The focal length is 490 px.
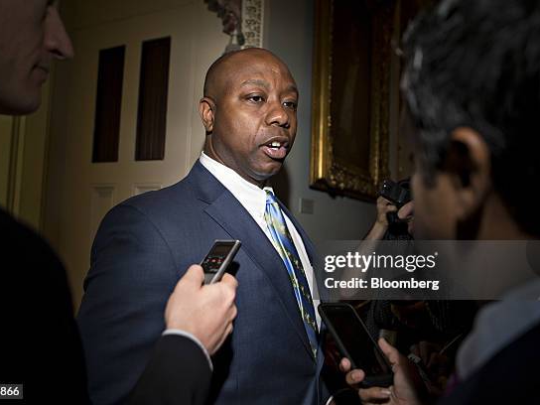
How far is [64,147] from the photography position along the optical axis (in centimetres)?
241

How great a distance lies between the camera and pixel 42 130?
7.00ft

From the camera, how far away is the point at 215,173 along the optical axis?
4.17ft

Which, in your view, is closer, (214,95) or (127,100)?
(214,95)

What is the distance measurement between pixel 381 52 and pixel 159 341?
10.2ft

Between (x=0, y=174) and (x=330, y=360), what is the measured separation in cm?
148

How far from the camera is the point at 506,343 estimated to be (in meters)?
0.45

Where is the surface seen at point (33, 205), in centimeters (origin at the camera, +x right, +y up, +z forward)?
(-104, -2, 213)

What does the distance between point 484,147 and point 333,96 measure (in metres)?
2.17

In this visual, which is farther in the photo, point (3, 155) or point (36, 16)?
point (3, 155)

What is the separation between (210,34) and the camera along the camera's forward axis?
2.19m

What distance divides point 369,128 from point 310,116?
2.92 feet

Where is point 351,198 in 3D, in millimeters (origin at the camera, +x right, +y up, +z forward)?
(492, 27, 2945)

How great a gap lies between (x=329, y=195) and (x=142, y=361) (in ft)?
6.40

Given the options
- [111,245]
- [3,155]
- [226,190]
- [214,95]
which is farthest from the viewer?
[3,155]

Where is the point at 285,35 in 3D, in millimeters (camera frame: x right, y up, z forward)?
(71, 777, 2268)

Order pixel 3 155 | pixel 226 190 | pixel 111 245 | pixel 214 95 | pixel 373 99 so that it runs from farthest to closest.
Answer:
pixel 373 99
pixel 3 155
pixel 214 95
pixel 226 190
pixel 111 245

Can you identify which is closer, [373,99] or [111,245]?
[111,245]

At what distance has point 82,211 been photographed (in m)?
2.38

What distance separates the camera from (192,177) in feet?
3.85

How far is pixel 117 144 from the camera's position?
2373 millimetres

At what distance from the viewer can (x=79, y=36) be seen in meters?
2.51

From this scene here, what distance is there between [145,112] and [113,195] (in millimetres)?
429
